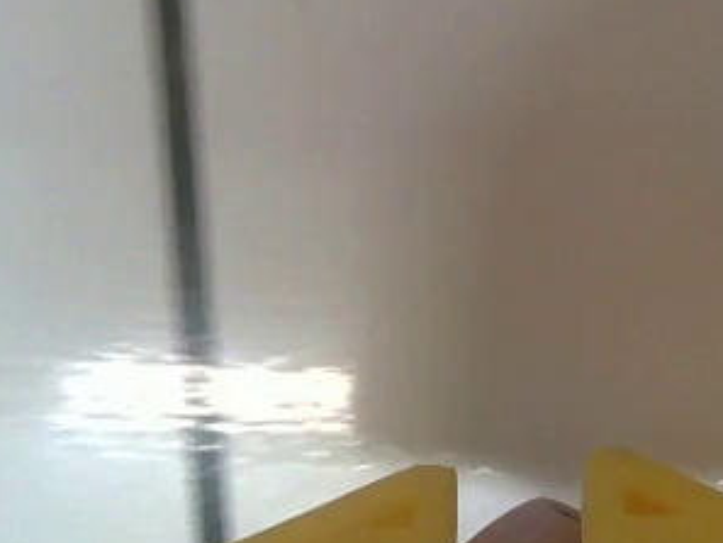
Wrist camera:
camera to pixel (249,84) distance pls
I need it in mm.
97 millimeters or so.
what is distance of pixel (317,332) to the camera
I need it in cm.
Pixel (317,332) sits about 10.6 centimeters away.
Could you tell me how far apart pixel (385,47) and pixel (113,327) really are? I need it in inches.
About 1.7 inches apart.
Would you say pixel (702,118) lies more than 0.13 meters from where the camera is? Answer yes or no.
No.
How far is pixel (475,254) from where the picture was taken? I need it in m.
It's about 0.099 meters away.
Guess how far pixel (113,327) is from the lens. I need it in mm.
Approximately 111 millimeters.
